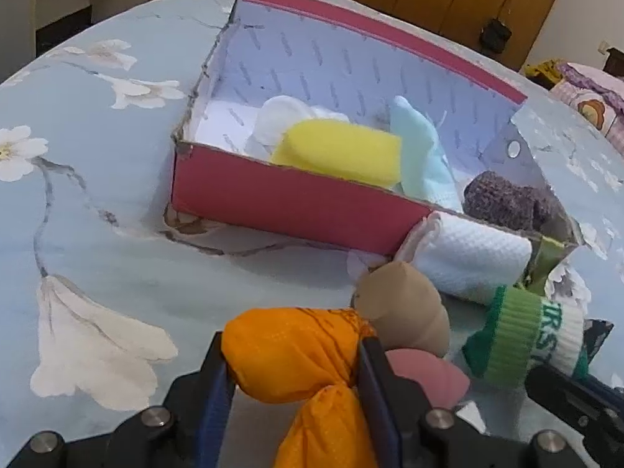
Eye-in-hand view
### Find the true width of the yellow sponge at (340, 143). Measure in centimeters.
2.6

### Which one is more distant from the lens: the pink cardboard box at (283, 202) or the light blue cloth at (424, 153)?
light blue cloth

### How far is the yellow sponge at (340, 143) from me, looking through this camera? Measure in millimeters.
170

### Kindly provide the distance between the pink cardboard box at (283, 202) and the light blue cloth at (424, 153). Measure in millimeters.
99

